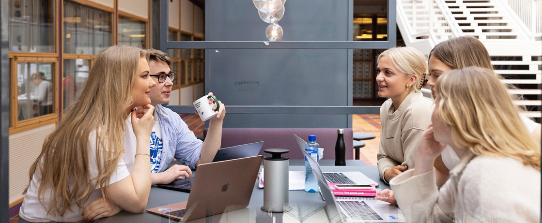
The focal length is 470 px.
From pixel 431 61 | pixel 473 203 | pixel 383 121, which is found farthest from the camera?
pixel 383 121

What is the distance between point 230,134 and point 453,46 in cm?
174

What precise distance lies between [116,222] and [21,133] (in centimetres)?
321

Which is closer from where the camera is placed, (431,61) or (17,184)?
(431,61)

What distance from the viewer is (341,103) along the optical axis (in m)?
4.41

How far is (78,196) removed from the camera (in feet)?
4.64

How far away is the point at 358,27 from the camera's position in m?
15.7

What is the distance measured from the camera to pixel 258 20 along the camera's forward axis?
14.7 feet

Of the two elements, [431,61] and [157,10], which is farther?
[157,10]

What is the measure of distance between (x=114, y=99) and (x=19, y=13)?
3.13 meters

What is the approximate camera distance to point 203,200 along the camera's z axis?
127 centimetres

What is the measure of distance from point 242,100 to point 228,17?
0.80 meters

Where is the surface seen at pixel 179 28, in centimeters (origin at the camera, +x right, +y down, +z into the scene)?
(-220, -200, 1122)

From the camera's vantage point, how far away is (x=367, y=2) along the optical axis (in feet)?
43.2

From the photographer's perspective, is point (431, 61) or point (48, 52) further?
point (48, 52)

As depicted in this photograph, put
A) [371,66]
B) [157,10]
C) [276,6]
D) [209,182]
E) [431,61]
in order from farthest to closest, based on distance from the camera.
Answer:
[371,66] → [157,10] → [276,6] → [431,61] → [209,182]

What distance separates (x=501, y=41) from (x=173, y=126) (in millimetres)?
7146

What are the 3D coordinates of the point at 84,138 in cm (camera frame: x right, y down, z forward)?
(-56, 8, 140)

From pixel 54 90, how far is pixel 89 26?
4.24 feet

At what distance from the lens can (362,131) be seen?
8680 mm

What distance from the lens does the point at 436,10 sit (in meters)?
8.52

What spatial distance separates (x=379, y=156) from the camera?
2.18m

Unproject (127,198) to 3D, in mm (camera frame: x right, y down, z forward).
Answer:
(-429, 258, 1390)
